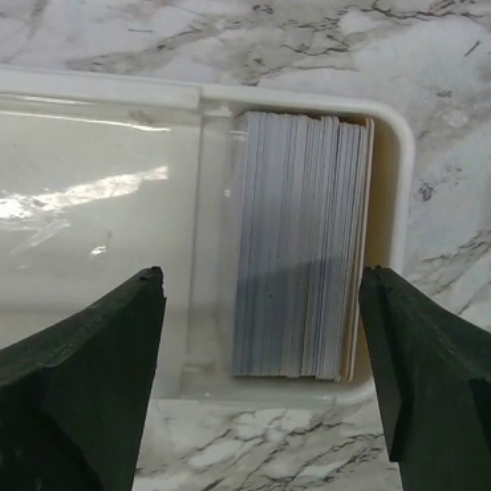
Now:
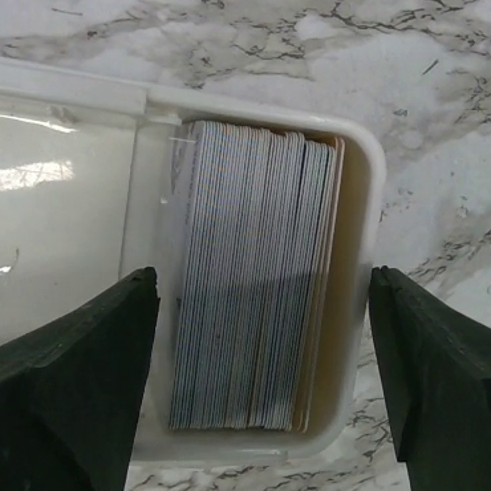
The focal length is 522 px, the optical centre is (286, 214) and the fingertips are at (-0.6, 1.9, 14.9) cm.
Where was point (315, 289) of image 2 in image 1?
[353, 264]
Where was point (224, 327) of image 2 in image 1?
[275, 297]
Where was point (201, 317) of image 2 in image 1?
[254, 290]
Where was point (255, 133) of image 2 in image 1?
[294, 119]
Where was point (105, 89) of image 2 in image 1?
[171, 92]
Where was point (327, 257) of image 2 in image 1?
[362, 234]
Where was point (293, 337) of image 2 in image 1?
[336, 305]
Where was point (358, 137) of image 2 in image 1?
[386, 116]
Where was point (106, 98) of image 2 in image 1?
[173, 100]
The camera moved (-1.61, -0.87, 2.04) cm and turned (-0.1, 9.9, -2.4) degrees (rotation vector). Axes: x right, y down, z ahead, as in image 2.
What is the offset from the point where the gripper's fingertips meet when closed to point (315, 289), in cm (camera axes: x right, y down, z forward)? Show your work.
Same point in image 1: (353, 264)
Lens distortion: small
Corrected for the turn = (353, 264) rotated by (0.1, -9.9, 2.4) degrees = (260, 264)
Shift in x = 260 - 315 = -55 px
Pixels from centre = 260 - 286 = -26 px
Depth = (focal length · move right - pixels from centre · move ahead) / shift = (522 · (-1.61) - (-26) · 2.04) / (-55) = (-840.42 - (-53.04)) / (-55) = -787.38 / (-55) = 14.3 cm
Right of the camera = (x - centre x) · depth / focal length = (315 - 286) · 14.3 / 522 = 0.8 cm
Down from the camera = (y - centre y) · depth / focal length = (289 - 214) · 14.3 / 522 = 2.1 cm
From the fingertips = (right, down, depth) - fingertips = (0.8, 2.1, 14.3) - (-0.6, 1.9, 14.9) = (1.4, 0.2, -0.6) cm
Would closing now pinch that exact spot? yes
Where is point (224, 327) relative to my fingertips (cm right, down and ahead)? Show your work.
Same point in image 1: (275, 297)
Lens distortion: small
Corrected for the turn = (275, 297) rotated by (0.1, -9.9, 2.4) degrees = (180, 295)
Shift in x = 180 - 224 = -44 px
Pixels from centre = 180 - 286 = -106 px
Depth = (focal length · move right - pixels from centre · move ahead) / shift = (522 · (-1.61) - (-106) · 2.04) / (-44) = (-840.42 - (-216.24)) / (-44) = -624.18 / (-44) = 14.2 cm
Right of the camera = (x - centre x) · depth / focal length = (224 - 286) · 14.2 / 522 = -1.7 cm
Down from the camera = (y - centre y) · depth / focal length = (327 - 214) · 14.2 / 522 = 3.1 cm
From the fingertips = (right, down, depth) - fingertips = (-1.7, 3.1, 14.2) - (-0.6, 1.9, 14.9) = (-1.1, 1.2, -0.7) cm
Would closing now pinch that exact spot? yes
